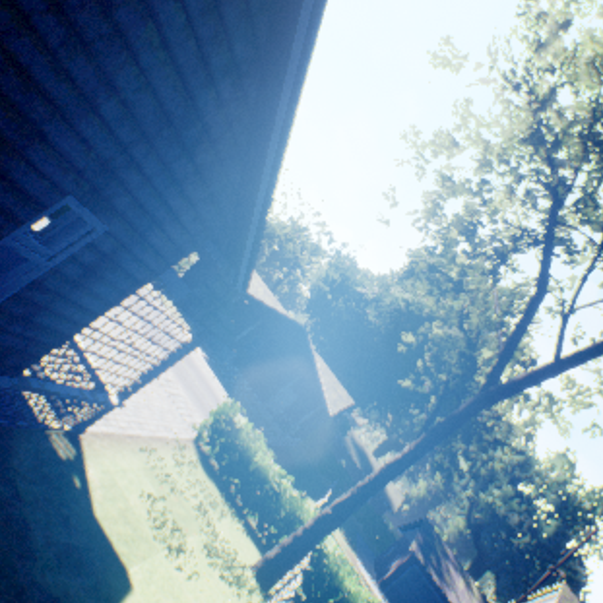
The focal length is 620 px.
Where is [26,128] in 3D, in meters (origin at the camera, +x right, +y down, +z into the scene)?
(-2.33, -1.49, 5.34)

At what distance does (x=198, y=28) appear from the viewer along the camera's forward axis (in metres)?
5.54

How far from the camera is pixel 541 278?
19.4 meters

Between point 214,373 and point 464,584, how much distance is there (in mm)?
25287

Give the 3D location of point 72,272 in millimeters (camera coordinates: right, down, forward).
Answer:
(-2785, -395, 7834)

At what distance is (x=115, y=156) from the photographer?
639cm

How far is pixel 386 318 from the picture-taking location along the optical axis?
6640 cm

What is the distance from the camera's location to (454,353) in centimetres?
3933

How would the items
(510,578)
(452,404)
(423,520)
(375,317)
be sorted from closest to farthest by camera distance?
1. (452,404)
2. (423,520)
3. (375,317)
4. (510,578)

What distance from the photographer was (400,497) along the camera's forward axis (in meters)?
80.7

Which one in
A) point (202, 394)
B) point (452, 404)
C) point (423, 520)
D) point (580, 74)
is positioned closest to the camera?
point (580, 74)

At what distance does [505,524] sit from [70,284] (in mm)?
79692

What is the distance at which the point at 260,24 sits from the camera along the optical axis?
601 cm

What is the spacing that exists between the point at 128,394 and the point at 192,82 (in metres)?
8.81

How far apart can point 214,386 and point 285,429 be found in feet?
29.8

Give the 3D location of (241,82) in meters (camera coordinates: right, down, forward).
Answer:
(-0.64, -2.41, 6.63)

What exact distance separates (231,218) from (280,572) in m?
12.8

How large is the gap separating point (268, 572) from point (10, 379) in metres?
11.8

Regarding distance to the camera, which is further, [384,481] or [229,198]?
[384,481]

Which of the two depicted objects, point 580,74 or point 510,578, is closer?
point 580,74

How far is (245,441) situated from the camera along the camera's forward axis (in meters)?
22.8

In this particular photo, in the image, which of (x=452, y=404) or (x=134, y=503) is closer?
(x=134, y=503)

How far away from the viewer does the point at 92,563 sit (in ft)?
34.4
